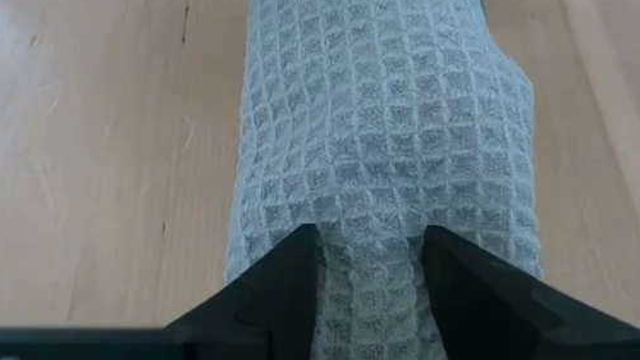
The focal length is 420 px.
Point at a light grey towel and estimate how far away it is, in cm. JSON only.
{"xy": [385, 131], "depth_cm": 10.6}
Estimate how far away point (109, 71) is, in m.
0.170
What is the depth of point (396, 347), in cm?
10.1
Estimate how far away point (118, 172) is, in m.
0.148
